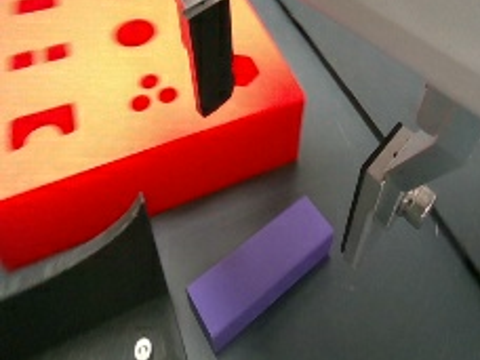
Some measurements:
Seen from the camera, the purple block lies at a depth of 0.204 meters.
The true length of the purple block, not its pixel size, is 0.099 meters.
The depth of the red board is 0.231 meters.
